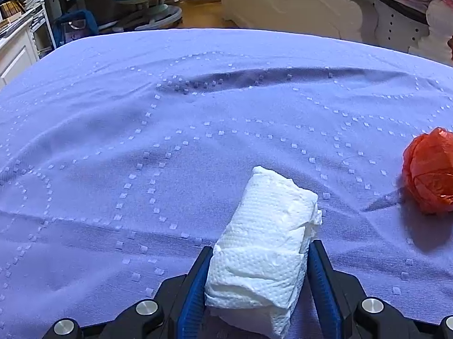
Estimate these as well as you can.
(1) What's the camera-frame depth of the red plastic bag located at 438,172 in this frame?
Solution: 12.4 cm
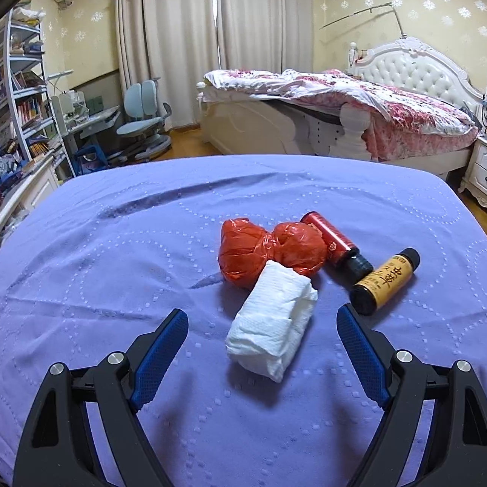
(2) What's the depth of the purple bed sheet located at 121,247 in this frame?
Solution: 20.2 cm
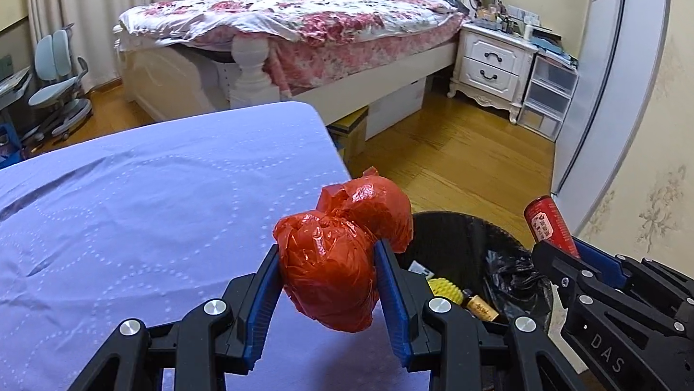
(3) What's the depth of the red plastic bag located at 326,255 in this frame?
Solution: 9.7 cm
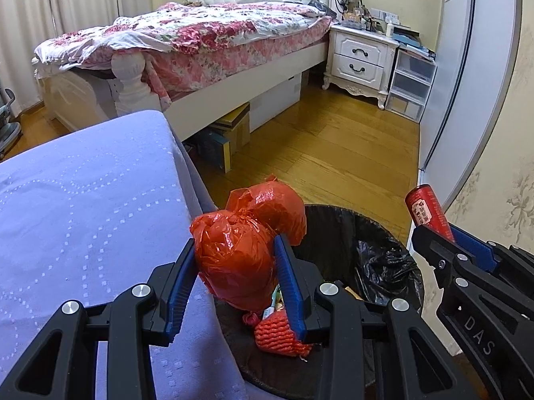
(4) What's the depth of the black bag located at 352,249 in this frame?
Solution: 33.2 cm
